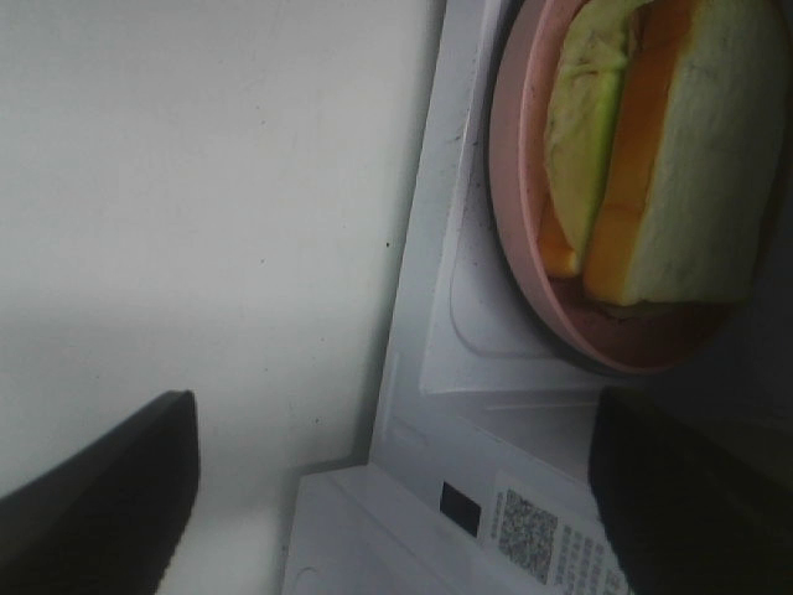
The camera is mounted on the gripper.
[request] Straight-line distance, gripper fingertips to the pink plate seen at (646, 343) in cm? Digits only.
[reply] 22
